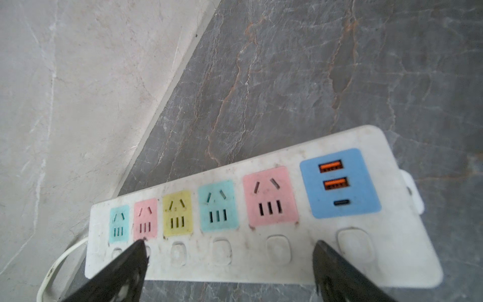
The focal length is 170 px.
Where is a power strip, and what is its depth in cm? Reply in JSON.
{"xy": [391, 249], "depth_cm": 8.0}
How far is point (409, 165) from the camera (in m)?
0.11
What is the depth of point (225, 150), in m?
0.17
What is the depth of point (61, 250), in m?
0.25
